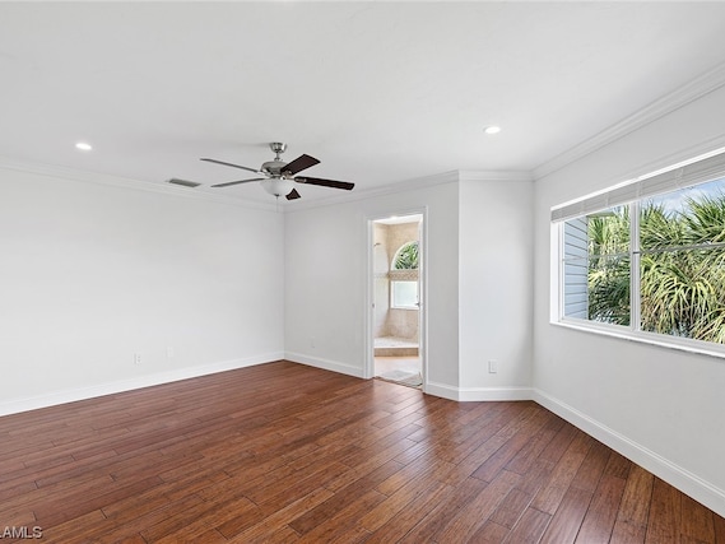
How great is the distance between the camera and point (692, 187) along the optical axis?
242cm

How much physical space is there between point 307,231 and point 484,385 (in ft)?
11.1

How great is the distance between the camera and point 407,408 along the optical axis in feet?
12.4

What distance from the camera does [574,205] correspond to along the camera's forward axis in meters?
3.41

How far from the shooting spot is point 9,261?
368cm

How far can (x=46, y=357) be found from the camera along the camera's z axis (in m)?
3.88

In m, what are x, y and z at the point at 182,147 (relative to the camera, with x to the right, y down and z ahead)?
(-1.63, -1.13, 3.29)

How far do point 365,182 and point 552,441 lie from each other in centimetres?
334

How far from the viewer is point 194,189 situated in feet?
16.1

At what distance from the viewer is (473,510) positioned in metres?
2.13

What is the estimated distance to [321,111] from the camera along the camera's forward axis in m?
2.59

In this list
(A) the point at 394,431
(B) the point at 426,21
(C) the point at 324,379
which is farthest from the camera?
(C) the point at 324,379

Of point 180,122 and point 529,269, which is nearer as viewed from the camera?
point 180,122

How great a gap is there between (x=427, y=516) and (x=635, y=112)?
3005 mm

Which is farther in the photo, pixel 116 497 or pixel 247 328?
pixel 247 328

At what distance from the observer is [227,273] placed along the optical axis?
542cm

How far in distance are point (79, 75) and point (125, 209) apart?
264 cm

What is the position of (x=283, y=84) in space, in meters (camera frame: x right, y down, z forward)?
(-0.49, -1.15, 2.23)

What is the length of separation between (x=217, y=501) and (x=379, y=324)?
18.2 ft

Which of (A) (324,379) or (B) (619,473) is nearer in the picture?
(B) (619,473)

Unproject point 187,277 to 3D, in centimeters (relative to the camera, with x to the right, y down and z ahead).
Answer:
(-240, 7, 499)

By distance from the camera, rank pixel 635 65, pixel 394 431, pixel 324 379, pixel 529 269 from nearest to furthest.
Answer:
pixel 635 65, pixel 394 431, pixel 529 269, pixel 324 379

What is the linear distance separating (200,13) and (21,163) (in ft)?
11.3
